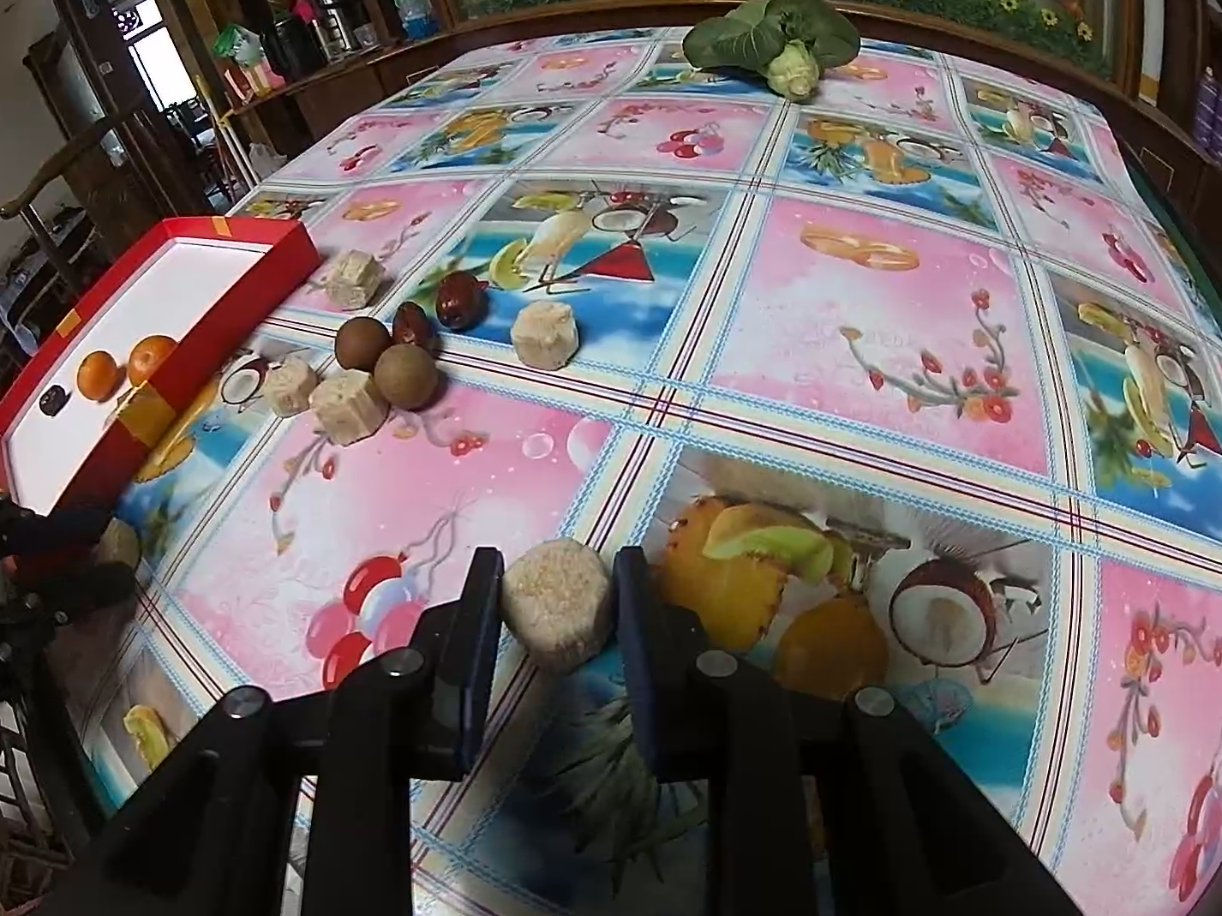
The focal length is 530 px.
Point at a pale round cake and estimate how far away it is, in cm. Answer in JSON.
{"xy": [559, 613], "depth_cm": 10.1}
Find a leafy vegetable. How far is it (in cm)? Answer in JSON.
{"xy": [775, 44], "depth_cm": 28.4}
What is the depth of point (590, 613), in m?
0.102
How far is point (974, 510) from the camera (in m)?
0.115
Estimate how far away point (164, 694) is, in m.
0.131
